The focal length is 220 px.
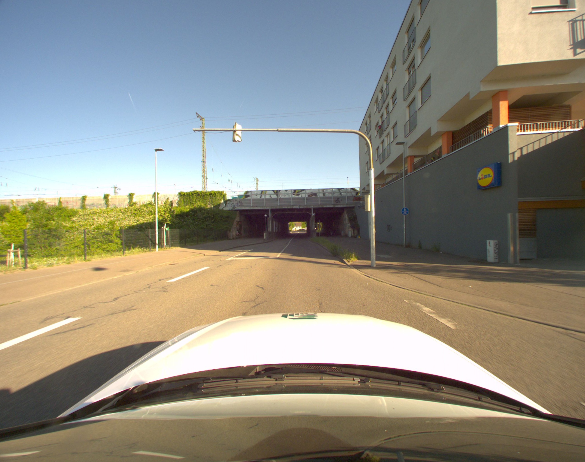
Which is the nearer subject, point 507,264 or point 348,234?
point 507,264

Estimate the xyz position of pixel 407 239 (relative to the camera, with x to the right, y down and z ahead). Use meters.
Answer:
(8.84, 0.77, 17.52)

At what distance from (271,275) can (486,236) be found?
32.6 feet

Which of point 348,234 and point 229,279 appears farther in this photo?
point 348,234

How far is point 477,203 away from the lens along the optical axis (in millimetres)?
10440

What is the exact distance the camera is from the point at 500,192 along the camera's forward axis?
9.27m

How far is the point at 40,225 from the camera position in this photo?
28.9 m

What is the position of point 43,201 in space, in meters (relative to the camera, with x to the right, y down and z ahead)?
(-49.66, -5.50, 42.90)

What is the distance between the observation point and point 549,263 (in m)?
8.37

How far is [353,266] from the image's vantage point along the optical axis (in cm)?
965

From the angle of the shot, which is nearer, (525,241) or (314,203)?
(525,241)

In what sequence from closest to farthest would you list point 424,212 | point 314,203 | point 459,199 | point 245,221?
1. point 459,199
2. point 424,212
3. point 314,203
4. point 245,221

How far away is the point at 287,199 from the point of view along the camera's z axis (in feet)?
133

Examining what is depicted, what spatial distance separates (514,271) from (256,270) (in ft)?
29.5

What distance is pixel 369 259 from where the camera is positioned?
10974 millimetres

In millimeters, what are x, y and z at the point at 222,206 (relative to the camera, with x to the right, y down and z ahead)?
(-13776, -4353, 40770)

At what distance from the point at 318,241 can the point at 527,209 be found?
18696mm

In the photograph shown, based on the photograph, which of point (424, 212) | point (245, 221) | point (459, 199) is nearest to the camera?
point (459, 199)

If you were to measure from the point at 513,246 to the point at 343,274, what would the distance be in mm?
7171

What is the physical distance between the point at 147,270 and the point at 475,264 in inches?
558

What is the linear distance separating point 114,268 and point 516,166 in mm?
17904

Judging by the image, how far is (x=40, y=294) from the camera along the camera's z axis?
629 centimetres

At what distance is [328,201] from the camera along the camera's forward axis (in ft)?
132
